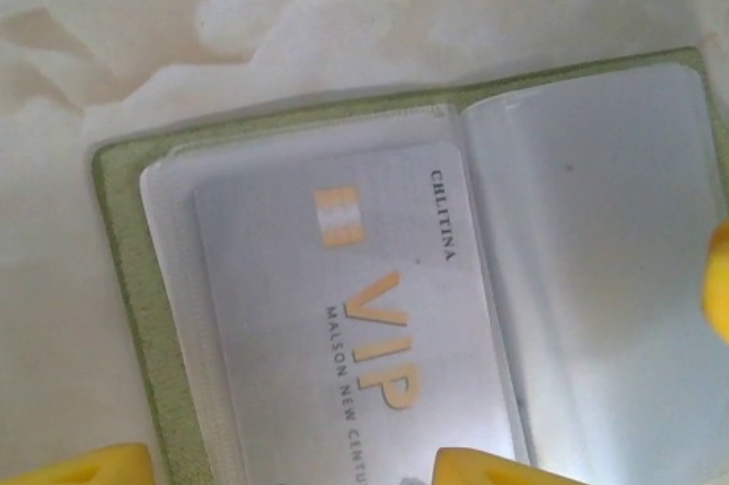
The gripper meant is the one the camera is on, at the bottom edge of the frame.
Question: what depth is the pale grey VIP credit card @ 348,341 at
[a] 72 millimeters [b] 122 millimeters
Answer: [b]

Question: Quick one: in the hand's frame, is the pale grey VIP credit card @ 348,341 up or down from the tool line, and how far?
Answer: Up: 3 millimeters.

Question: In this picture, the pale grey VIP credit card @ 348,341 is left of the gripper or right?
[a] right [b] left
Answer: [a]

